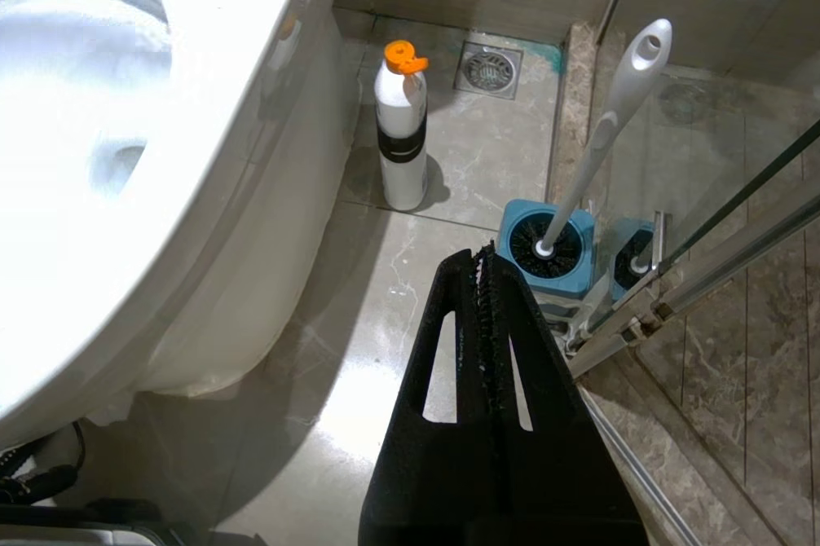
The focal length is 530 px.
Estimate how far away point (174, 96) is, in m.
0.340
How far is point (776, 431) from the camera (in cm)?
65.2
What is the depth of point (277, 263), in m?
0.632
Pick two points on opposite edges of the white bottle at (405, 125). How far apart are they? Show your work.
Real span ≈ 5.5 cm
Endpoints: (376, 125), (425, 125)
Span in pixels = 425 - 376 = 49 px
